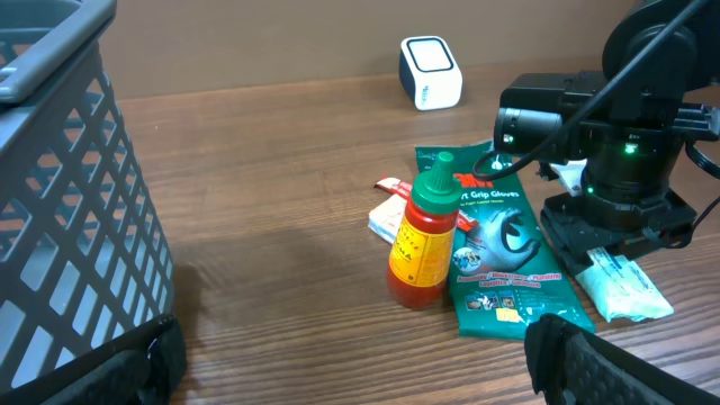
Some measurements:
- Quick one: is the green lid under 2 centimeters wide?
- Nope.
